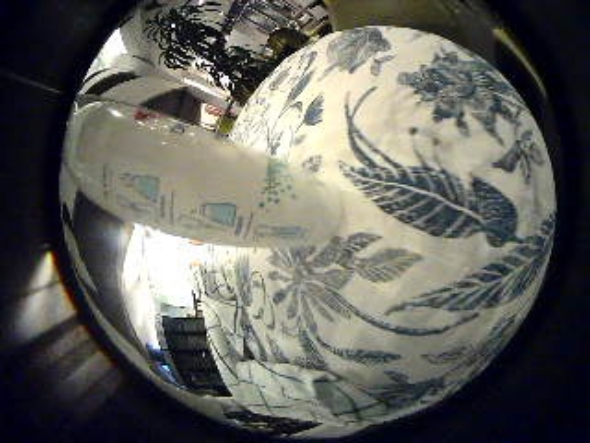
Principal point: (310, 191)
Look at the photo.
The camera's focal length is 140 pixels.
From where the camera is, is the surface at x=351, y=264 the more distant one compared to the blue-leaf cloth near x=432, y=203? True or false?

True

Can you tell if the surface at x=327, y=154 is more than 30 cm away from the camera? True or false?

False

